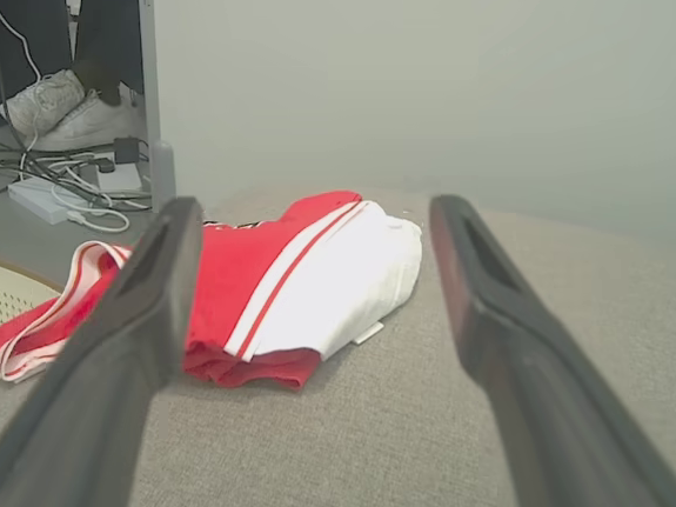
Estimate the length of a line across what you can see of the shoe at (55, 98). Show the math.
True span ≈ 21.3 cm
Endpoints: (13, 125), (80, 83)
Apparent span = √((80 - 13)² + (125 - 83)²) = 79 px
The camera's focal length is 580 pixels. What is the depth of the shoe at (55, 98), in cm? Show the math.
Distance from the camera = focal length × true span / apparent span = 580 × 21.3 / 79 = 156.4 cm
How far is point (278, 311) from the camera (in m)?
0.323
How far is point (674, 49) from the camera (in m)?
0.697
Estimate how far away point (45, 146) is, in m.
1.502
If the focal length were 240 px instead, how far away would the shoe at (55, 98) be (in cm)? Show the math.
Distance from the camera = focal length × true span / apparent span = 240 × 21.3 / 79 = 64.7 cm
